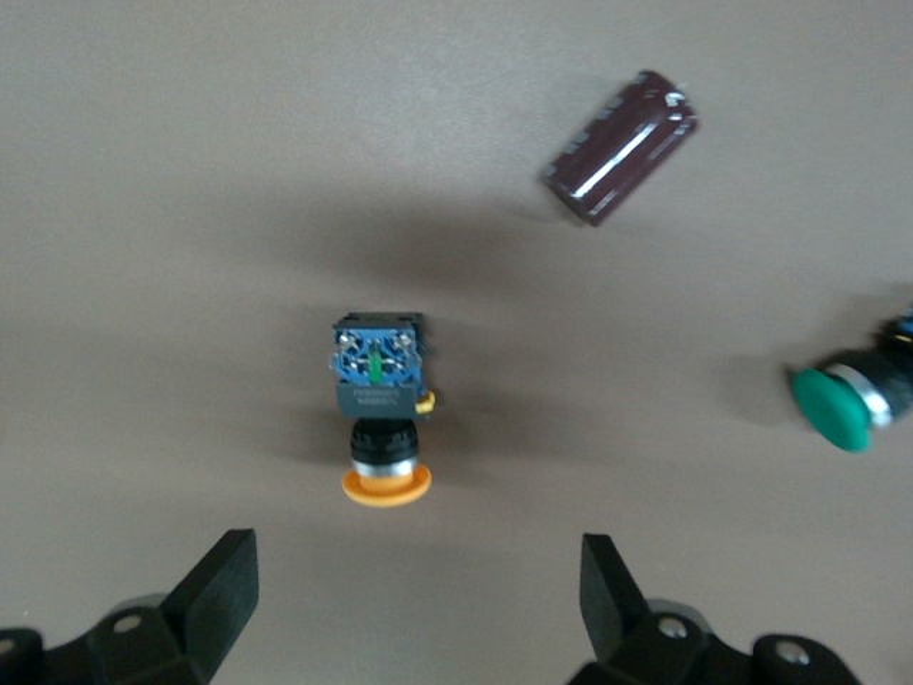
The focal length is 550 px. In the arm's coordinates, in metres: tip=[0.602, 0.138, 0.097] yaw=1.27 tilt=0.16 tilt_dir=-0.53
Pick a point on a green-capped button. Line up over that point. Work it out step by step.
Green-capped button: pixel (849, 403)
Spot straight below the gripper: (442, 418)
Error right in the picture ≈ 0.165 m
Error up in the picture ≈ 0.020 m
Picture right, in the arm's axes = (cos(yaw), sin(yaw)) = (cos(1.27), sin(1.27)) = (0.296, 0.955)
Picture up, in the arm's axes = (-sin(yaw), cos(yaw)) = (-0.955, 0.296)
Move = error right × picture right + error up × picture up = 0.165 × (0.296, 0.955) + 0.020 × (-0.955, 0.296) = (0.030, 0.163) m
Goal = tip + move = (0.602, 0.138) + (0.030, 0.163) = (0.632, 0.301) m
Distance to move = √(0.030² + 0.163²) = 0.166 m
Lined up already (within 0.02 m)? 0.166 ≥ 0.02, so no
